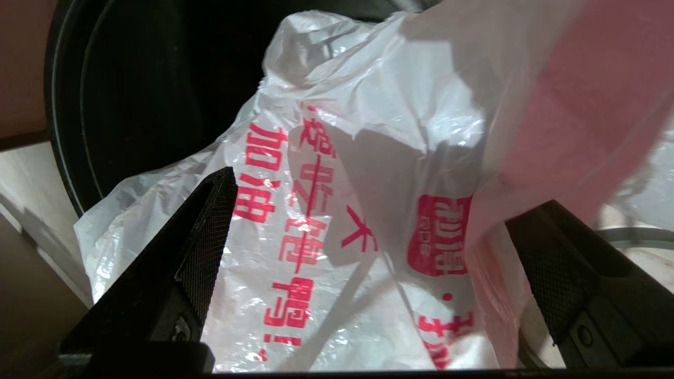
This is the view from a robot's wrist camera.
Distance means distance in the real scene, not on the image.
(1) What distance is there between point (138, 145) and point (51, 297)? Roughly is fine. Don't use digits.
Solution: one hundred fourteen centimetres
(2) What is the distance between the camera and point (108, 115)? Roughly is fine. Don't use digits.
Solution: twenty-six centimetres
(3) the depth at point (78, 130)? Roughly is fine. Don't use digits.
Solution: twenty-five centimetres
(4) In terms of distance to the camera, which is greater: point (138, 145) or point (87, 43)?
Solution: point (138, 145)
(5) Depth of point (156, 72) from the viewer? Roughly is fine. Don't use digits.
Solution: twenty-seven centimetres
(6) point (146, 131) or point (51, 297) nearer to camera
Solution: point (146, 131)
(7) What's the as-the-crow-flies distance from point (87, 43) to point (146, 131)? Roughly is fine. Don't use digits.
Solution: nine centimetres
